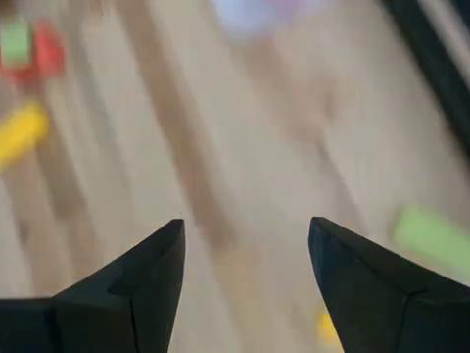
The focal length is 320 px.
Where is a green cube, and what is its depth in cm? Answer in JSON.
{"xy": [16, 33], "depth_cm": 30.5}
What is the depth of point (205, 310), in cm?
27.6
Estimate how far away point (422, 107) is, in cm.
25.9
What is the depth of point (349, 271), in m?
0.08
